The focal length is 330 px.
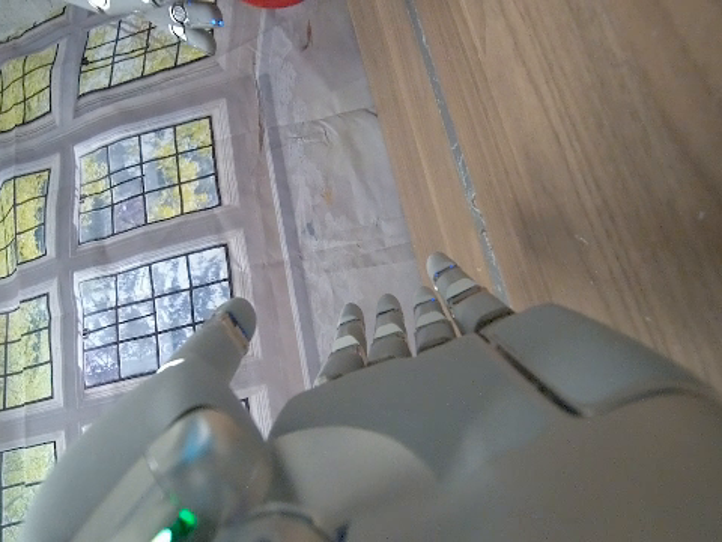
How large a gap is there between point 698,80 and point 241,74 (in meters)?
0.630

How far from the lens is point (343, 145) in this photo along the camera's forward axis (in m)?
0.560

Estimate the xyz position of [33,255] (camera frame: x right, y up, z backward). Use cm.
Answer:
(-57.6, 2.6, -53.9)

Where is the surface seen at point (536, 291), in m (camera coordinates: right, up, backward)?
(0.106, -0.012, -0.215)

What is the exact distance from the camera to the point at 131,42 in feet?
2.026

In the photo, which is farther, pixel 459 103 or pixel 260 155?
pixel 260 155

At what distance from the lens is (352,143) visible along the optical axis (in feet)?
1.841

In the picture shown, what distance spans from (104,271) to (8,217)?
26.3 cm

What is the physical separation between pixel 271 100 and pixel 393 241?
0.310m

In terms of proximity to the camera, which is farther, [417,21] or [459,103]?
[417,21]

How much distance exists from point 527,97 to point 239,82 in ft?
1.793

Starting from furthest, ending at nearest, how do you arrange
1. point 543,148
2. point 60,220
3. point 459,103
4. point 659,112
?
point 60,220 > point 459,103 > point 543,148 > point 659,112

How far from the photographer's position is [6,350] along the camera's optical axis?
0.538 metres

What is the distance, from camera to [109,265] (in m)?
0.519

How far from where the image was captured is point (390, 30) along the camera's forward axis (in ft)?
1.285

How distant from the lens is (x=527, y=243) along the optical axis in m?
0.212

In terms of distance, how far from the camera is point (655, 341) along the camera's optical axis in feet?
0.455

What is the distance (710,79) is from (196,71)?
688mm

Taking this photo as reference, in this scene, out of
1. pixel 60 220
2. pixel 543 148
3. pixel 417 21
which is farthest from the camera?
pixel 60 220

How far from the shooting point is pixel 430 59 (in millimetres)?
296

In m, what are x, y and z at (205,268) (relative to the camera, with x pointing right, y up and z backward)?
(-0.247, 0.003, -0.508)

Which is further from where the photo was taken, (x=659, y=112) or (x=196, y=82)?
(x=196, y=82)
